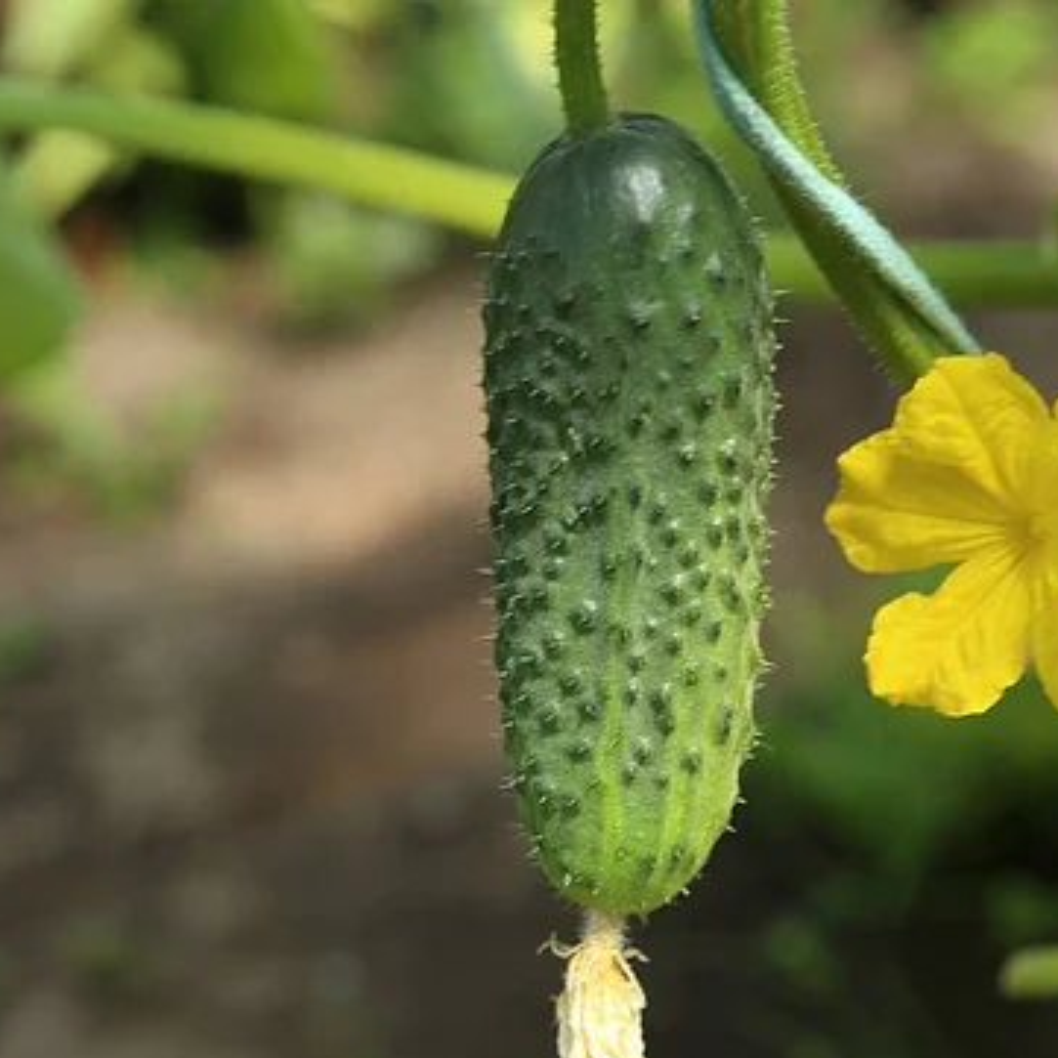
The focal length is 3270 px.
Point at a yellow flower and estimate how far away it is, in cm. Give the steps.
Location: (994, 534)
Opposite edges: (971, 713), (1006, 361)
Span in the image = sqrt((1006 - 971)**2 + (713 - 361)**2) = 354 px
Physical span ~ 4.1 cm
Depth = focal length * physical span / span in the image = 3270 * 4.1 / 354 = 37.9 cm
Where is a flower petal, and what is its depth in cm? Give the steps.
Location: (909, 508)
Opposite edges: (839, 490), (1003, 534)
Span in the image = sqrt((1003 - 839)**2 + (534 - 490)**2) = 170 px
Physical span ~ 2.0 cm
Depth = focal length * physical span / span in the image = 3270 * 2.0 / 170 = 38.5 cm
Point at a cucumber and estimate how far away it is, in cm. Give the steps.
Location: (625, 502)
Opposite edges: (619, 918), (631, 115)
Span in the image = sqrt((631 - 619)**2 + (918 - 115)**2) = 803 px
Physical span ~ 9.8 cm
Depth = focal length * physical span / span in the image = 3270 * 9.8 / 803 = 39.9 cm
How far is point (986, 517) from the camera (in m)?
0.39
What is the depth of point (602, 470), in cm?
39.9
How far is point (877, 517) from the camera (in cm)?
38.3
